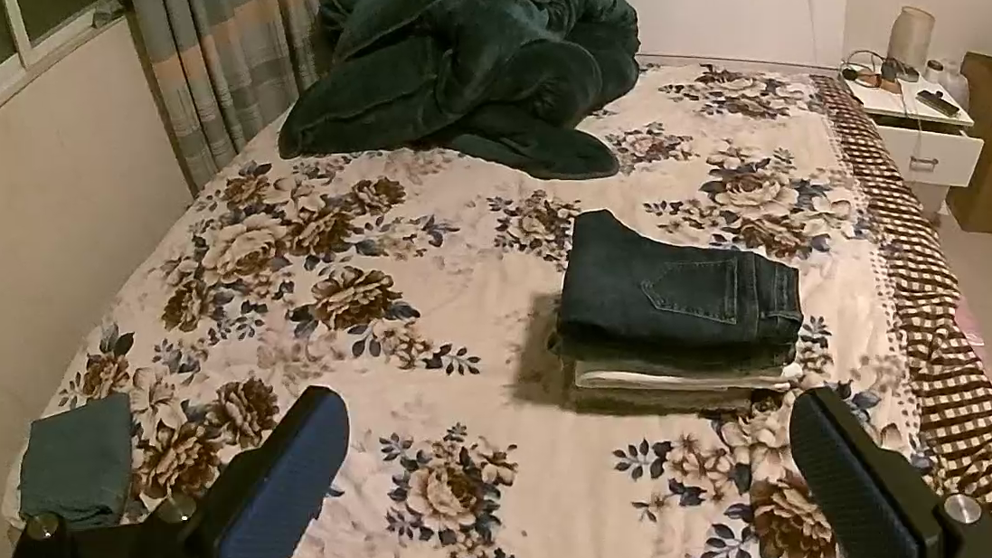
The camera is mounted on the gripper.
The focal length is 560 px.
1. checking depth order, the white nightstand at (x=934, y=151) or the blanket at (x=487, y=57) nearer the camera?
blanket
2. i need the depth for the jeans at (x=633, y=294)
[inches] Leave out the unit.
30.1
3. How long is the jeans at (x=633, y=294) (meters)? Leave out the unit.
0.332
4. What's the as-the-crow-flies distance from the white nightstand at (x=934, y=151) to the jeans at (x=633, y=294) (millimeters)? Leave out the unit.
1530
